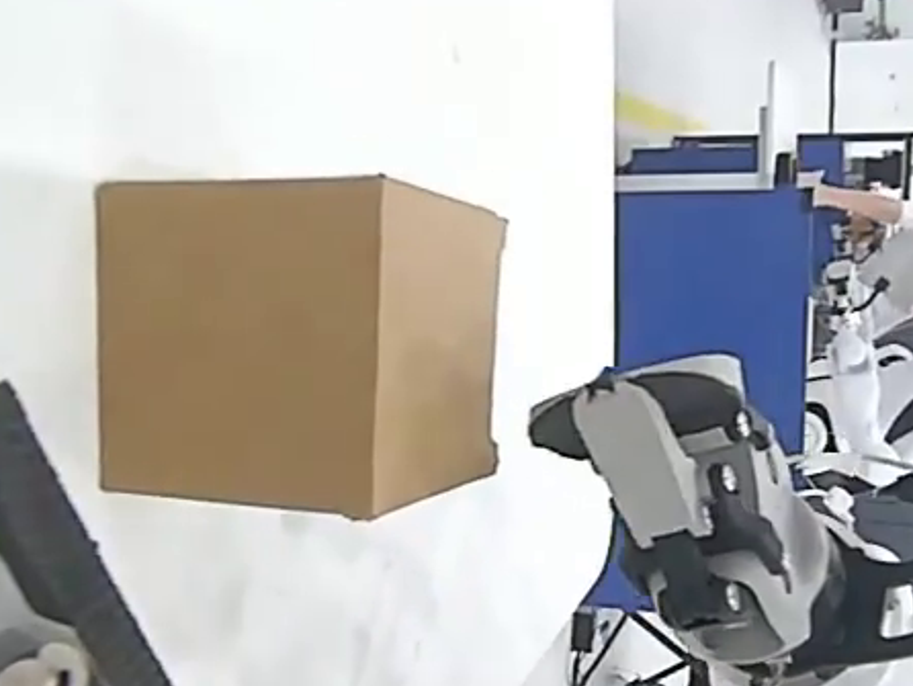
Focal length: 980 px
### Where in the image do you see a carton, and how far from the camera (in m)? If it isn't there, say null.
(291, 345), 0.237 m

